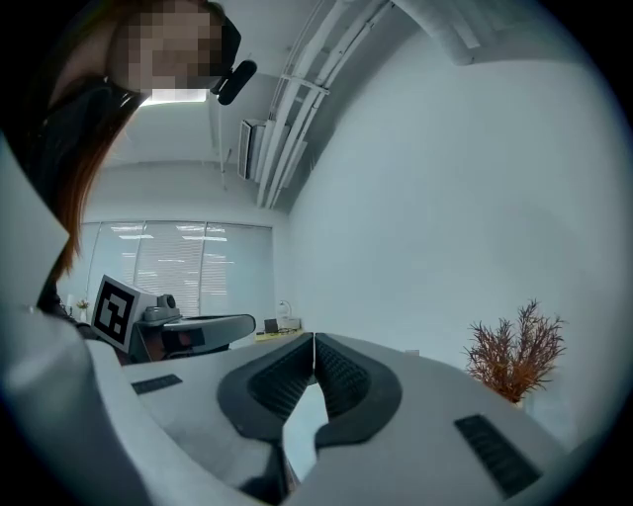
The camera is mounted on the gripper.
Not the pixel distance, the real one: how far is point x=405, y=224 from point x=246, y=284?
[A] 114 centimetres
[B] 210 centimetres
B
I want to know how far point x=302, y=203 is from the camera.
[A] 109 centimetres
[B] 390 centimetres
[C] 738 centimetres
[D] 206 centimetres
D
quick q: point x=273, y=231 under 100 centimetres from the cam?
[A] Yes
[B] No
B
What's the depth to point x=307, y=182?
[A] 402 centimetres
[B] 192 centimetres
[C] 92 centimetres
B
Is it point x=187, y=210 or point x=236, y=181 that's closer to the camera?
[A] point x=236, y=181
[B] point x=187, y=210
B
how far point x=302, y=203 from point x=307, y=182
[A] 30 centimetres
[B] 111 centimetres
[C] 58 centimetres
A
